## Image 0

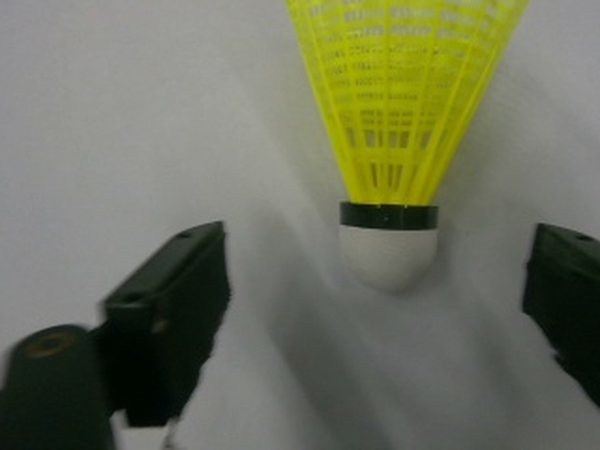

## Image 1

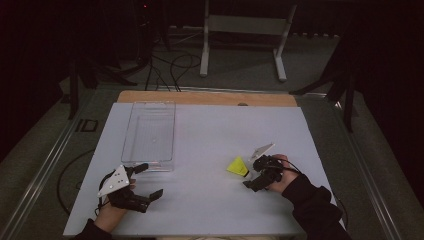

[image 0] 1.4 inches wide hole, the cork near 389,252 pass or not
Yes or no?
Yes
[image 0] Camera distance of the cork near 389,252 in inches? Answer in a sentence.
Its depth is about 4.0 inches.
